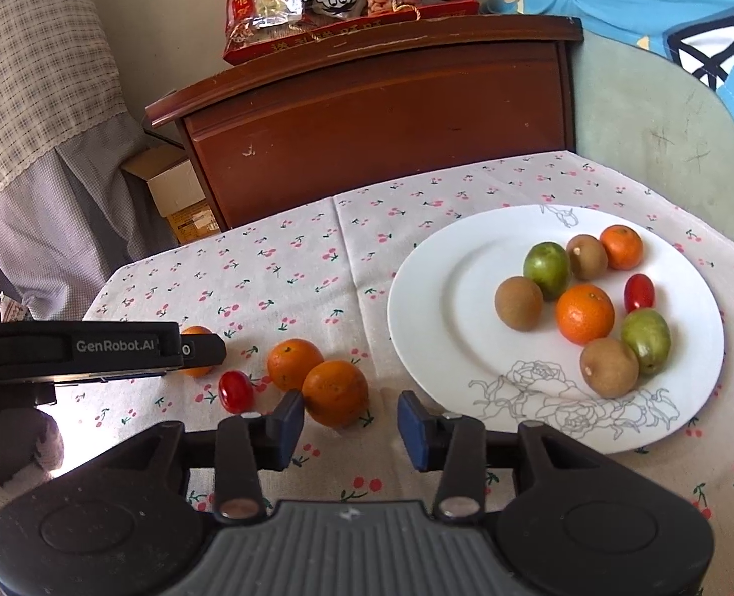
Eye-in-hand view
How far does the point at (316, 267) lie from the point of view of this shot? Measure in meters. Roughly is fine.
0.29 meters
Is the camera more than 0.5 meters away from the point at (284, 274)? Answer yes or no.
no
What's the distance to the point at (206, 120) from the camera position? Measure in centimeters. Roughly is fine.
35 centimeters
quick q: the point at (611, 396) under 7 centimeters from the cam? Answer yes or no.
no
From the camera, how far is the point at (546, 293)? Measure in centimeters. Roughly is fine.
19 centimeters
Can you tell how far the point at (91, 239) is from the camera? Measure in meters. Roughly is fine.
0.44 meters
